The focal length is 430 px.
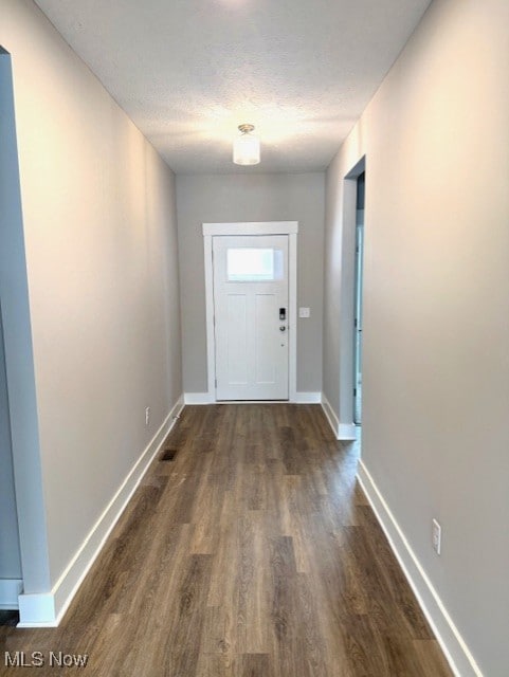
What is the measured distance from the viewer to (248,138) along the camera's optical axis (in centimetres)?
304

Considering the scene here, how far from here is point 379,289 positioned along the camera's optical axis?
8.26 feet

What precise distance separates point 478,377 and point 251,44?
1761 mm

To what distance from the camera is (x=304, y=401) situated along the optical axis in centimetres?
484

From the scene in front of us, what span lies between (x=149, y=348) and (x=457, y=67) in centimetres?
262

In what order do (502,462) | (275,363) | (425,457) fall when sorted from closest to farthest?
(502,462)
(425,457)
(275,363)

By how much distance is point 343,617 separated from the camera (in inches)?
69.2

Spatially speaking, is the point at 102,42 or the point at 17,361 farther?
the point at 102,42

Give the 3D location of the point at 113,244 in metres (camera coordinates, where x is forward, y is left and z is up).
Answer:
(2.54, 0.83, 0.55)

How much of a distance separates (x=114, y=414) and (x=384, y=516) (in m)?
1.63

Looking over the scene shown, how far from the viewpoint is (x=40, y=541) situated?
5.59ft

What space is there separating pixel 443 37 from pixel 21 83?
1.56 metres

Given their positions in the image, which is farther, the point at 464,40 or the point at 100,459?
the point at 100,459

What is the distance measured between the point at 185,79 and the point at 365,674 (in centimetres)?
279

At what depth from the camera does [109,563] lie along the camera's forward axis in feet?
6.96

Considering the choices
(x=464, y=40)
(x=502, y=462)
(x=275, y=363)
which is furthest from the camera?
(x=275, y=363)

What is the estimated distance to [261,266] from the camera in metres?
4.67

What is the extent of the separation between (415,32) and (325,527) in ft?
8.08

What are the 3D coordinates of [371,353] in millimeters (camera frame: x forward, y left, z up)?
(2699, -733, -96)

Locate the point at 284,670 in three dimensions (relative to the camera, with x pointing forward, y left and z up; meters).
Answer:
(1.52, -0.10, -1.17)

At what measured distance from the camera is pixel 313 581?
1974 mm

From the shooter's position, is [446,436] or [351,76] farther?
[351,76]

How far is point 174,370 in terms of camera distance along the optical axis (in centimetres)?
432
